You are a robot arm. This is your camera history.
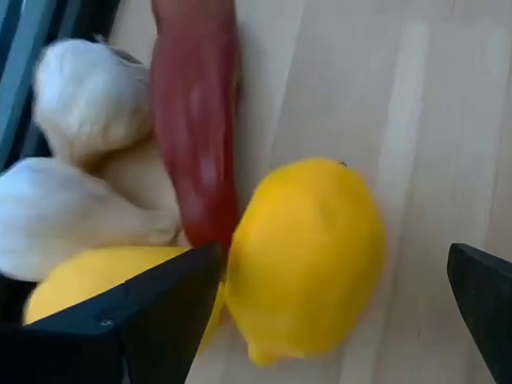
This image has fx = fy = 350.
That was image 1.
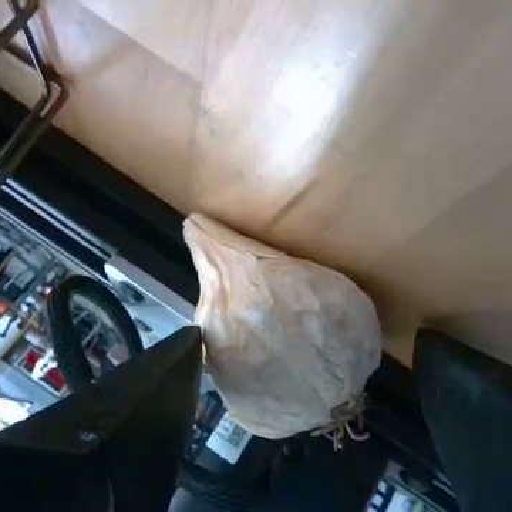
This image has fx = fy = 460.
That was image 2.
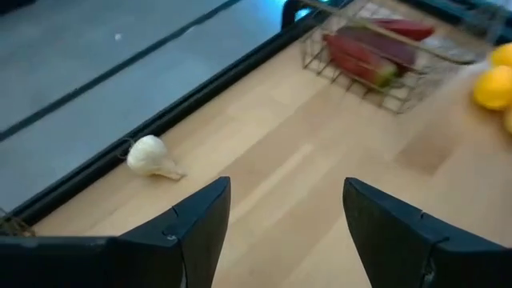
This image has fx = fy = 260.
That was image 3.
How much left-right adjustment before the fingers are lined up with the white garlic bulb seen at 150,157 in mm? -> left by 136
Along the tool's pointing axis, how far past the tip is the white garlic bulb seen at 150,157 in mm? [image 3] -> 180
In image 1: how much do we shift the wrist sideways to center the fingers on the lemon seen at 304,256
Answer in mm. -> left by 11
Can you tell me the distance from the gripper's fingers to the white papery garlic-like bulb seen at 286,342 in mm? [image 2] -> 18
